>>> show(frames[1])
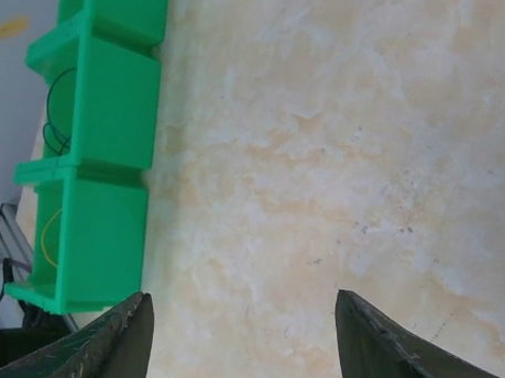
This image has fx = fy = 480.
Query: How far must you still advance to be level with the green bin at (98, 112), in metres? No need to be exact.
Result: approximately 0.26 m
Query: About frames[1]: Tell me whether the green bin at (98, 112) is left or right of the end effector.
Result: left
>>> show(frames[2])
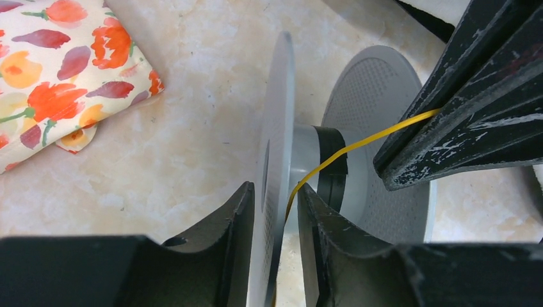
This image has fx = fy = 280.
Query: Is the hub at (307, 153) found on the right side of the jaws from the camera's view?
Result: yes
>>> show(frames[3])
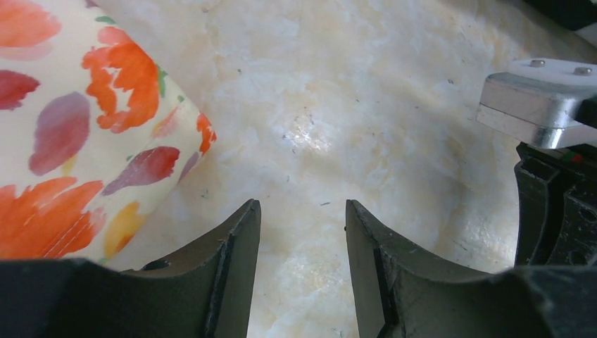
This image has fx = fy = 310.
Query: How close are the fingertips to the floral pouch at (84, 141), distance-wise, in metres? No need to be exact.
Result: approximately 0.10 m
